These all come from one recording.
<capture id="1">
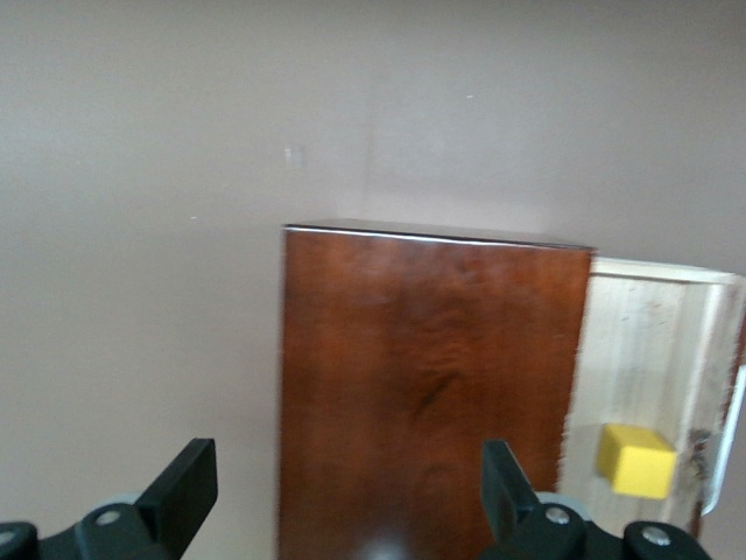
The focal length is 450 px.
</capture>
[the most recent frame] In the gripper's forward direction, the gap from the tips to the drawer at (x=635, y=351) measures 313 mm.
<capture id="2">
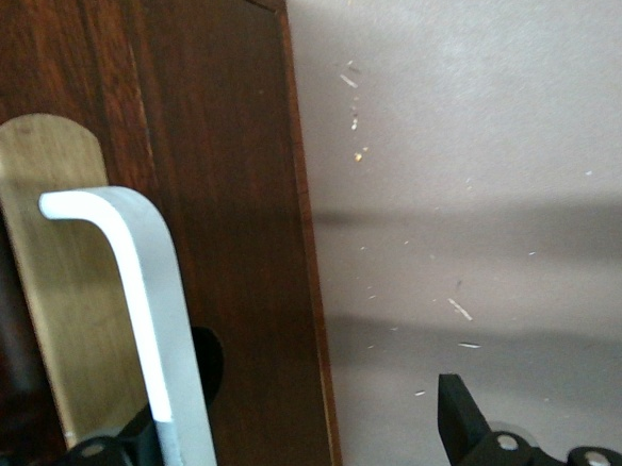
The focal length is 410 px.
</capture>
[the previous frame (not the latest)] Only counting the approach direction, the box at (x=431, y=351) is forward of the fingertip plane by 224 mm.
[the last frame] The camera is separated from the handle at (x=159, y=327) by 109 mm.
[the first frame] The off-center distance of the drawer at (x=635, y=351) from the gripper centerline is 286 mm to the right.
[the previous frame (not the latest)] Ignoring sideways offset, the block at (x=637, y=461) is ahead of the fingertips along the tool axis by 249 mm.
